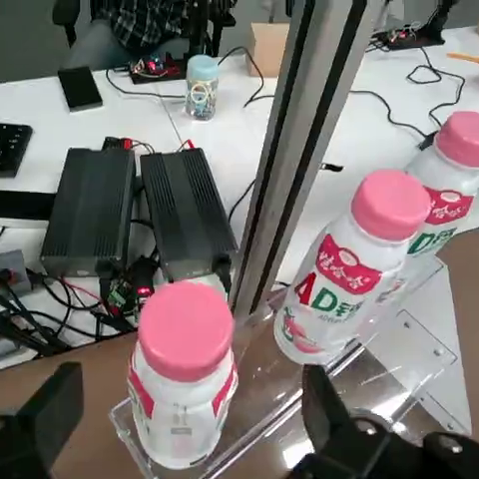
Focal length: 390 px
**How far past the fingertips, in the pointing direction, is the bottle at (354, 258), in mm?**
82 mm

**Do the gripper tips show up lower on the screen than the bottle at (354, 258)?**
yes

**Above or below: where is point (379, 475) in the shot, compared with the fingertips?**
below

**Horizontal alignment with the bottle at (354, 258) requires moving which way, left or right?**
right

